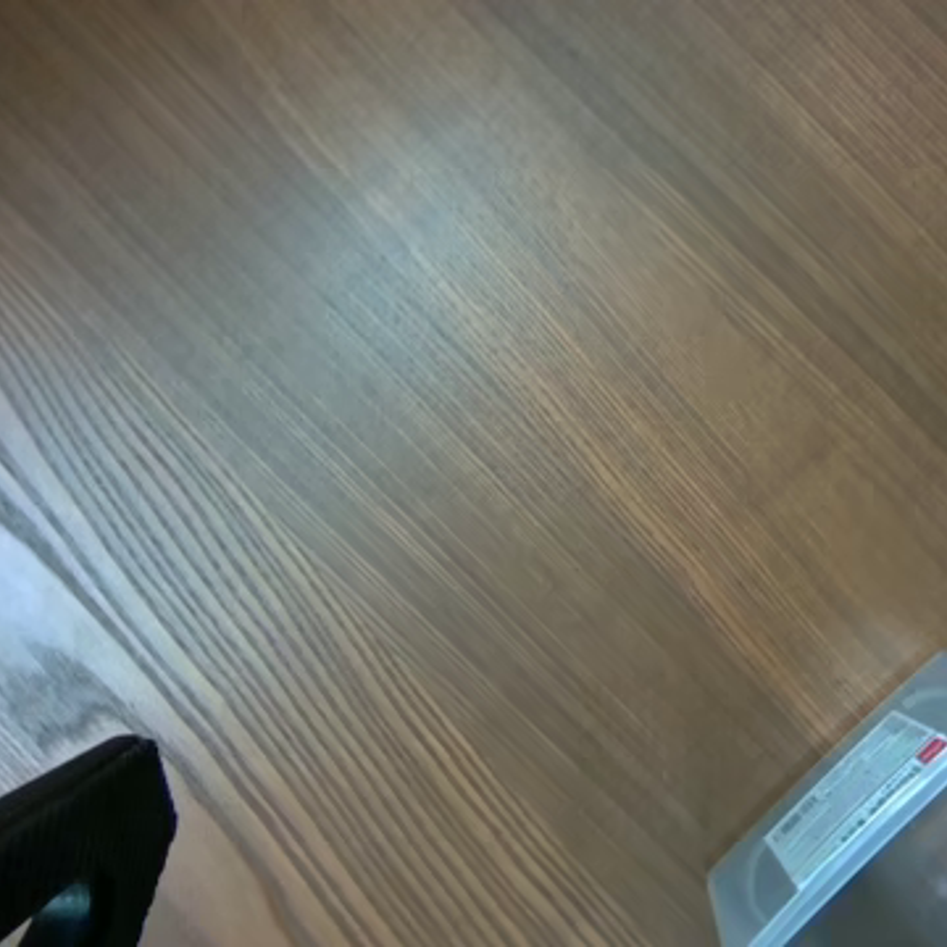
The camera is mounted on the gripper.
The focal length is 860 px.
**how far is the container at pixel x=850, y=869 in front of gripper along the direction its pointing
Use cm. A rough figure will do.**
14 centimeters

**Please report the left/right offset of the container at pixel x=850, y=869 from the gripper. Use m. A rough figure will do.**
0.10 meters right

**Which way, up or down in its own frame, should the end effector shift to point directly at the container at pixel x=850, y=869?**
down

